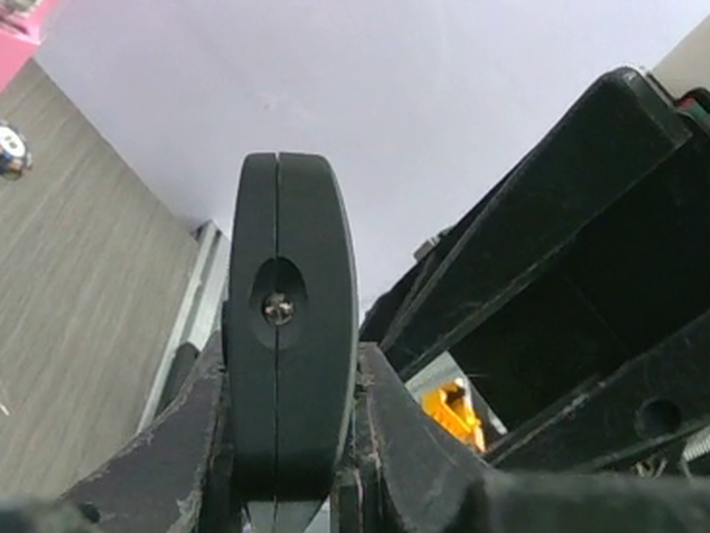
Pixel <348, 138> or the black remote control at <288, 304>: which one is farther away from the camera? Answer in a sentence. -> Ranking pixel <348, 138> and the black remote control at <288, 304> by depth, the farther comes out as pixel <348, 138>.
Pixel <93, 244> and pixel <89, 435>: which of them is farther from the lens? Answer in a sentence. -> Between pixel <93, 244> and pixel <89, 435>, the greater distance from the camera belongs to pixel <93, 244>.
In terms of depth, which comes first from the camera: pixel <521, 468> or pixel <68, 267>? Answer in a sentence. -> Comparing how far pixel <521, 468> and pixel <68, 267> are from the camera, the nearer is pixel <521, 468>.
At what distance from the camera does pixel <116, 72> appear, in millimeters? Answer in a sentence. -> The range from the camera to pixel <116, 72> is 805mm.
